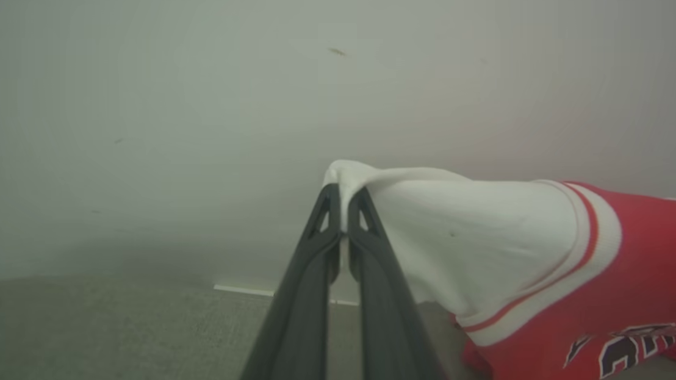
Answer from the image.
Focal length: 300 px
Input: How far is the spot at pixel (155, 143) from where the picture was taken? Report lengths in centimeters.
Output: Somewhere near 31.7 cm.
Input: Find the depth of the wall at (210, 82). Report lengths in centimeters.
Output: Roughly 27.0 cm.
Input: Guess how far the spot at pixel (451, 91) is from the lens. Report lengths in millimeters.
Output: The depth is 243 mm.
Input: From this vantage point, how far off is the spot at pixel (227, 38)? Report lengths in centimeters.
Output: 24.6 cm or so.
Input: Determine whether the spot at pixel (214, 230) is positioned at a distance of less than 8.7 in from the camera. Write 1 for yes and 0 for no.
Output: 0
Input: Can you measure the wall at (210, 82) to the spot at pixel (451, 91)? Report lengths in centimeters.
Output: The distance is about 21.3 cm.
